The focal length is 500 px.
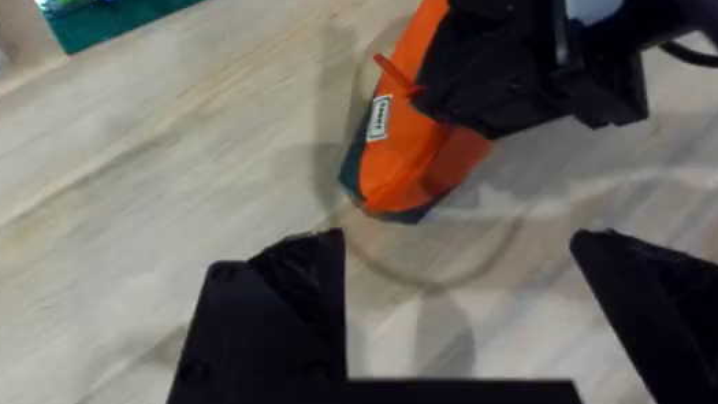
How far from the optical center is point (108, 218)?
14.64 inches

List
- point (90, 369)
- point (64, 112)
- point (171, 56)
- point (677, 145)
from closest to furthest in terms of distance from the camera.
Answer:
1. point (90, 369)
2. point (64, 112)
3. point (171, 56)
4. point (677, 145)

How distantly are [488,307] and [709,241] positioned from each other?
0.735 ft

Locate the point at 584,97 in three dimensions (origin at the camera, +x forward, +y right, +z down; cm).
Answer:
(23.7, 10.6, -4.9)

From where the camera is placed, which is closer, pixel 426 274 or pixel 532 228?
pixel 426 274

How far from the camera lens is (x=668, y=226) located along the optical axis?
0.455m

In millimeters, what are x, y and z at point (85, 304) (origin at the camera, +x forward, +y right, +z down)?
(352, -196, 74)

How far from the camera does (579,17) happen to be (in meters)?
0.224

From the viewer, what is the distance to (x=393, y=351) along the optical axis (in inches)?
15.01

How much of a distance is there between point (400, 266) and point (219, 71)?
22.3cm

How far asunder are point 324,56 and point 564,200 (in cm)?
24.7

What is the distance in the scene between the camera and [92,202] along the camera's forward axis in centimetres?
37.3

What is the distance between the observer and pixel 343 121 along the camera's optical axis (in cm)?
42.9

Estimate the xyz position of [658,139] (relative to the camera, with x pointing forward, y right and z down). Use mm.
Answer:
(481, 285, -60)

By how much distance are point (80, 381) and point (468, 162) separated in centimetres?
32.0

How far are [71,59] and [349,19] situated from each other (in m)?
0.238

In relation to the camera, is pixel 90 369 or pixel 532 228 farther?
pixel 532 228

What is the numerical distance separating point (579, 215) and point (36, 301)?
0.437 m

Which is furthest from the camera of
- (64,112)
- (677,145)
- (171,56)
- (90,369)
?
(677,145)

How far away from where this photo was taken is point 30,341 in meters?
0.340

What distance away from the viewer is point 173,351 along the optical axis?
354 millimetres

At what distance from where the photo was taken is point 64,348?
343 millimetres
